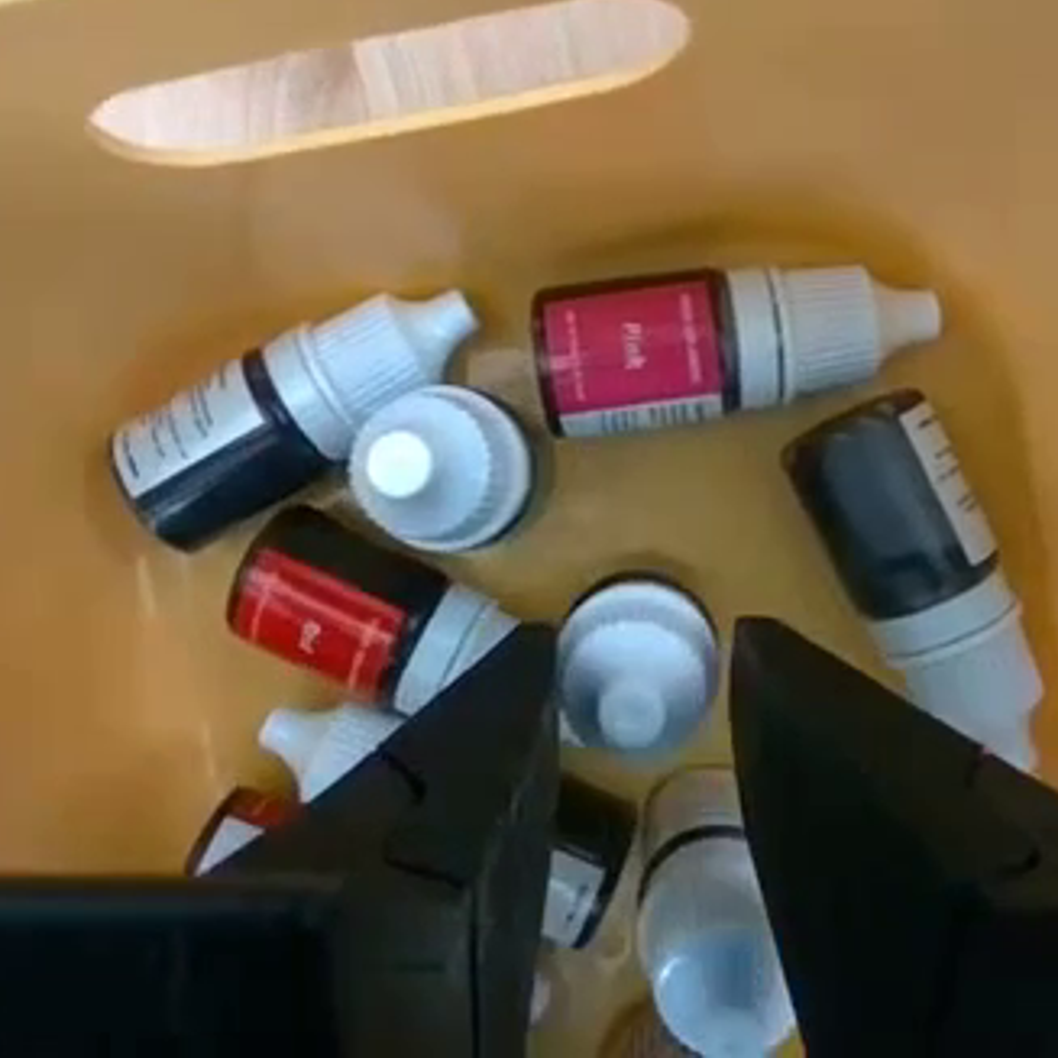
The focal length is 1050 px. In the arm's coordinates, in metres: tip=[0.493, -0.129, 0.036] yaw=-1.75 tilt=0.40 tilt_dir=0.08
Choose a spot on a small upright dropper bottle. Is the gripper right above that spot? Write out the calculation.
Small upright dropper bottle: at (632, 664)
Where the gripper would land: (656, 669)
Offset right in the picture ≈ -0.002 m
Offset up in the picture ≈ 0.001 m
Picture right, in the arm's axes = (cos(yaw), sin(yaw)) = (cos(-1.75), sin(-1.75)) = (-0.178, -0.984)
Picture up, in the arm's axes = (-sin(yaw), cos(yaw)) = (0.984, -0.178)
Move = offset right × picture right + offset up × picture up = -0.002 × (-0.178, -0.984) + 0.001 × (0.984, -0.178) = (0.001, 0.002) m
Target = tip + move = (0.493, -0.129) + (0.001, 0.002) = (0.494, -0.127) m
Distance to move = √(0.001² + 0.002²) = 0.002 m
Lined up (within 0.02 m)? 0.002 < 0.02, so yes
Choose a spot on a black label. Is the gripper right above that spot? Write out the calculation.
Black label: at (270, 422)
Where the gripper would land: (656, 669)
Offset right in the picture ≈ -0.048 m
Offset up in the picture ≈ 0.028 m
Picture right, in the arm's axes = (cos(yaw), sin(yaw)) = (cos(-1.75), sin(-1.75)) = (-0.178, -0.984)
Picture up, in the arm's axes = (-sin(yaw), cos(yaw)) = (0.984, -0.178)
Move = offset right × picture right + offset up × picture up = -0.048 × (-0.178, -0.984) + 0.028 × (0.984, -0.178) = (0.036, 0.042) m
Target = tip + move = (0.493, -0.129) + (0.036, 0.042) = (0.529, -0.087) m
Distance to move = √(0.036² + 0.042²) = 0.055 m
Lined up (within 0.02 m)? 0.055 ≥ 0.02, so no
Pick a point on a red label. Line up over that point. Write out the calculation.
Red label: at (351, 606)
Where the gripper would land: (656, 669)
Offset right in the picture ≈ -0.038 m
Offset up in the picture ≈ 0.005 m
Picture right, in the arm's axes = (cos(yaw), sin(yaw)) = (cos(-1.75), sin(-1.75)) = (-0.178, -0.984)
Picture up, in the arm's axes = (-sin(yaw), cos(yaw)) = (0.984, -0.178)
Move = offset right × picture right + offset up × picture up = -0.038 × (-0.178, -0.984) + 0.005 × (0.984, -0.178) = (0.012, 0.037) m
Target = tip + move = (0.493, -0.129) + (0.012, 0.037) = (0.505, -0.092) m
Distance to move = √(0.012² + 0.037²) = 0.039 m
Already lined up (within 0.02 m)? 0.039 ≥ 0.02, so no
